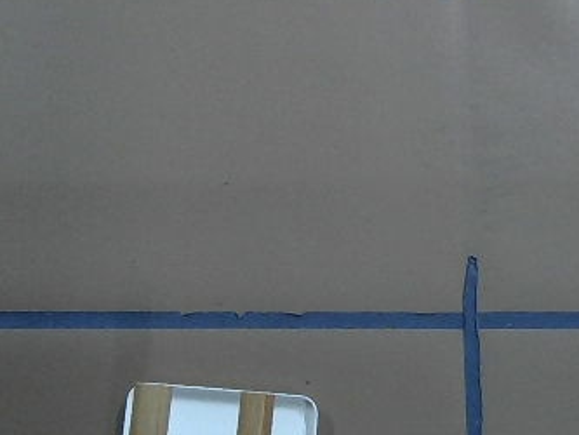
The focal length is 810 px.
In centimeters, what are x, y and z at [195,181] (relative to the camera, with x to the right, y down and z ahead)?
(-5.5, -2.1, 48.5)

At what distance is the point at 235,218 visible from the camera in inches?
18.88

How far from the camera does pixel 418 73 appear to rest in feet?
1.64

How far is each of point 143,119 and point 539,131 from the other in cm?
23.9

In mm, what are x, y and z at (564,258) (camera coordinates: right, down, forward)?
(162, 24, 472)

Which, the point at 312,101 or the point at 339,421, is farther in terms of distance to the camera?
the point at 312,101

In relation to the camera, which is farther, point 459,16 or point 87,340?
point 459,16

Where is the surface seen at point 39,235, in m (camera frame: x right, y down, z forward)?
(-0.146, 0.011, 0.478)

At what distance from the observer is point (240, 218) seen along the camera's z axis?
480 mm

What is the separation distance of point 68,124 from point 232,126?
0.10 metres

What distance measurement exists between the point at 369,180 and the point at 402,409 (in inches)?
5.37

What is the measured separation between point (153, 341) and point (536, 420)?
8.79 inches

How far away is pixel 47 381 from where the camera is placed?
1.500 ft

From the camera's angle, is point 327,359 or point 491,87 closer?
point 327,359

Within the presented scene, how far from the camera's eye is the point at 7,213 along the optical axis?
482 mm

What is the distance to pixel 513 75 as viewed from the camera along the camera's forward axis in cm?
50.0

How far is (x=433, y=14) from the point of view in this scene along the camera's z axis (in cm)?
51.0

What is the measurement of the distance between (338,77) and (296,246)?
0.11 metres

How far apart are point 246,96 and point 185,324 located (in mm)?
142

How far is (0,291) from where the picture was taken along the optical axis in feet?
1.54

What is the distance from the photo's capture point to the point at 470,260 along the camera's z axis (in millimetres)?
472
